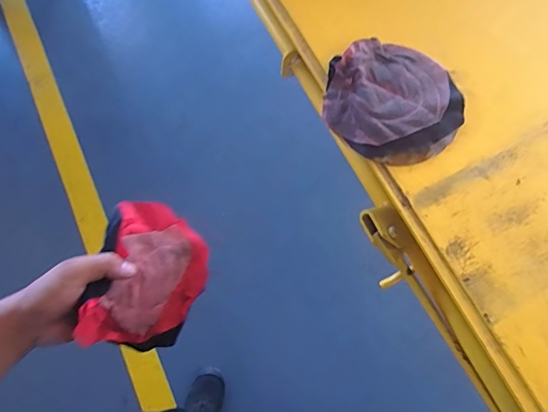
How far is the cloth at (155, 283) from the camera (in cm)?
46.9
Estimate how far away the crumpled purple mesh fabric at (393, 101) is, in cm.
49.7
